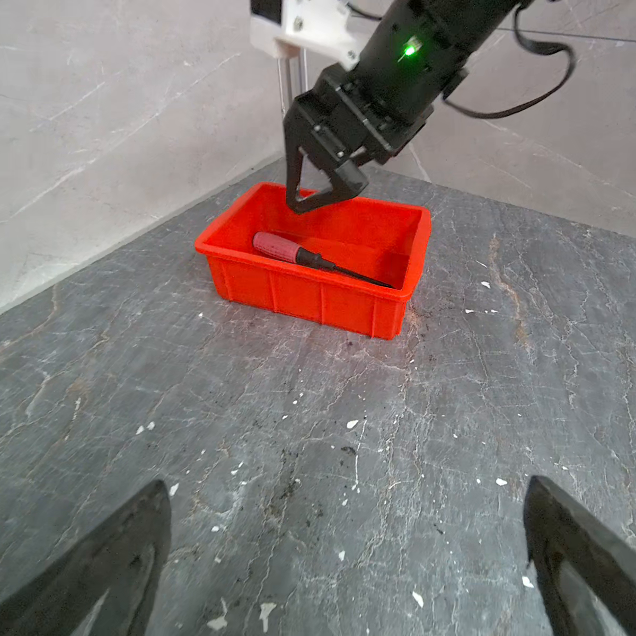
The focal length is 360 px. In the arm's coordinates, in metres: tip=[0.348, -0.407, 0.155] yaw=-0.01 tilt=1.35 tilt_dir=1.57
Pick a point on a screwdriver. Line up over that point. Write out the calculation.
Screwdriver: pixel (280, 248)
Spot straight below the gripper: (353, 633)
Error right in the picture ≈ -0.070 m
Error up in the picture ≈ 0.279 m
Picture right, in the arm's axes = (cos(yaw), sin(yaw)) = (cos(-0.01), sin(-0.01)) = (1.000, -0.010)
Picture up, in the arm's axes = (-sin(yaw), cos(yaw)) = (0.010, 1.000)
Move = error right × picture right + error up × picture up = -0.070 × (1.000, -0.010) + 0.279 × (0.010, 1.000) = (-0.067, 0.280) m
Goal = tip + move = (0.348, -0.407) + (-0.067, 0.280) = (0.281, -0.127) m
Distance to move = √((-0.067)² + 0.280²) = 0.288 m
Lined up already (within 0.02 m)? 0.288 ≥ 0.02, so no
